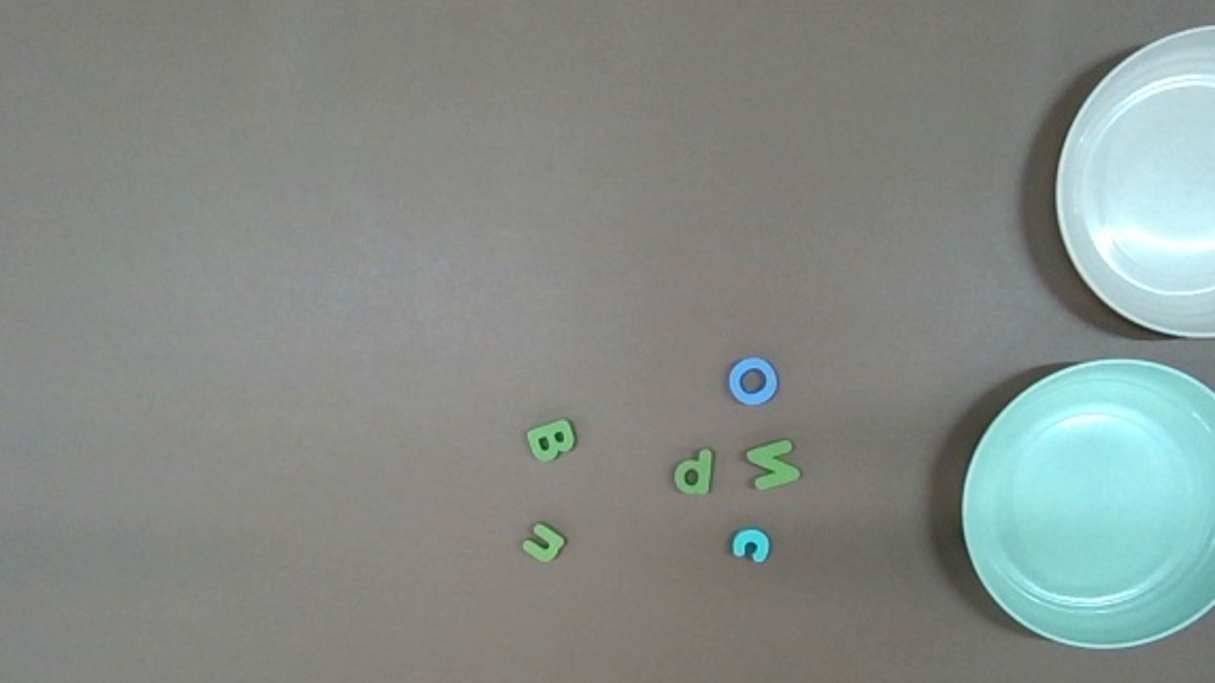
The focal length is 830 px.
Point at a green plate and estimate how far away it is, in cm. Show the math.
Pixel: (1116, 492)
Opposite edges: (1048, 377), (1175, 630)
Apparent size = sqrt((1175 - 1048)^2 + (630 - 377)^2) = 283 px
Actual size: about 19.7 cm
Distance = focal length * actual size / apparent size = 830 * 19.7 / 283 = 57.8 cm
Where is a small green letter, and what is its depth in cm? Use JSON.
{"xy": [547, 439], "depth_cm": 58.6}
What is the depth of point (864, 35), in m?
0.553
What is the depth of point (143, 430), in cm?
60.1
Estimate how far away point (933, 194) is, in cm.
56.1
